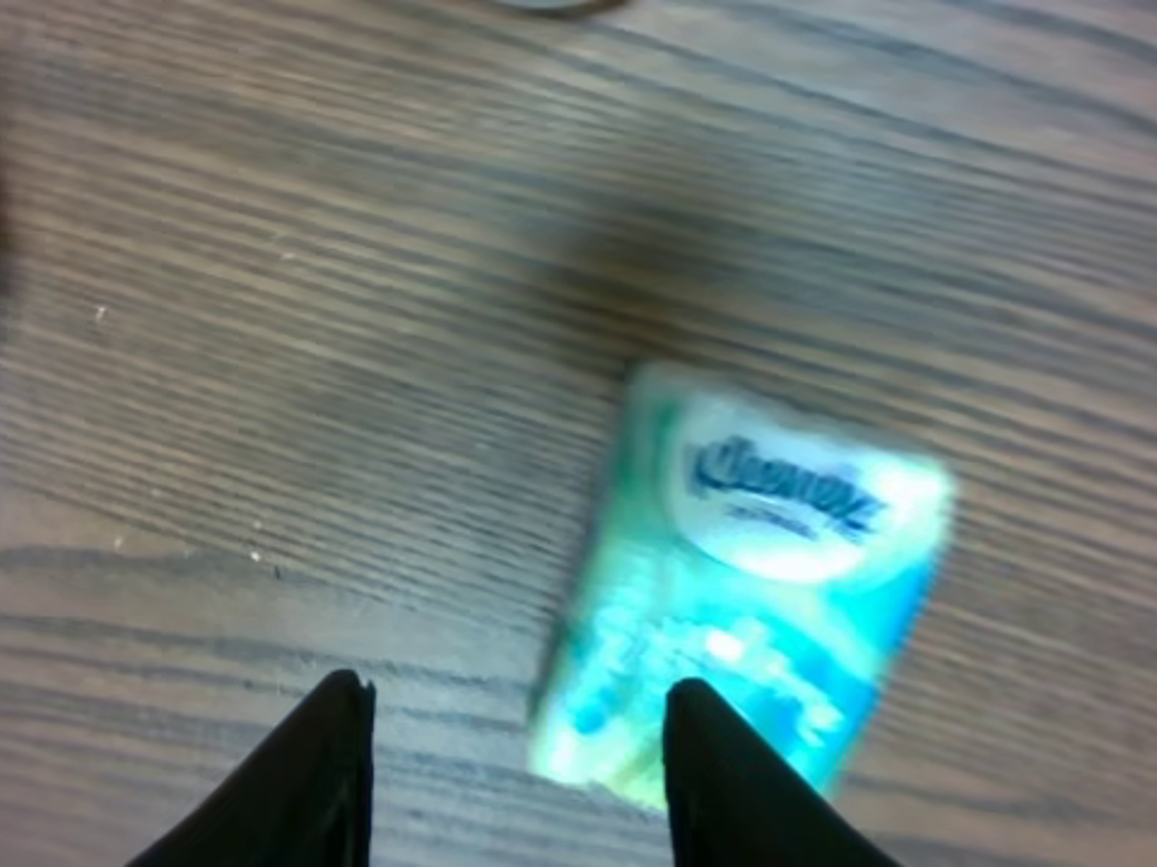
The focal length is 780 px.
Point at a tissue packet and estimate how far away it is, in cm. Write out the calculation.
Pixel: (774, 514)
Opposite edges: (586, 564), (893, 655)
Span in pixels = √((893 − 586)² + (655 − 564)²) = 320 px
Real span ≈ 5.9 cm
Distance from the camera = focal length × real span ÷ span in pixels = 780 × 5.9 ÷ 320 = 14.4 cm
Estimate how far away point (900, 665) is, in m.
0.149
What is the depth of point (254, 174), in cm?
14.8
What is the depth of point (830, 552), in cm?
13.7
